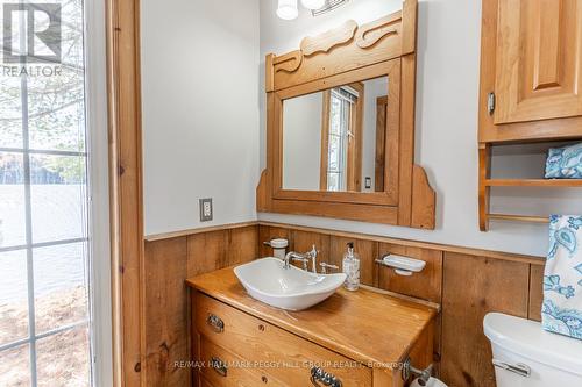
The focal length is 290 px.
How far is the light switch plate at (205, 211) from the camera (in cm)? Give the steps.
Endpoints: (205, 198), (205, 221)
Physical size ≈ 12.4 cm
Size in the image = 221 − 198 = 23 px
Depth = focal length × physical size ÷ size in the image = 290 × 12.4 ÷ 23 = 156.3 cm
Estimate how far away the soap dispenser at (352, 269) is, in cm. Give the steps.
Endpoints: (351, 241), (351, 290)
Physical size ≈ 22.1 cm
Size in the image = 290 − 241 = 49 px
Depth = focal length × physical size ÷ size in the image = 290 × 22.1 ÷ 49 = 130.8 cm
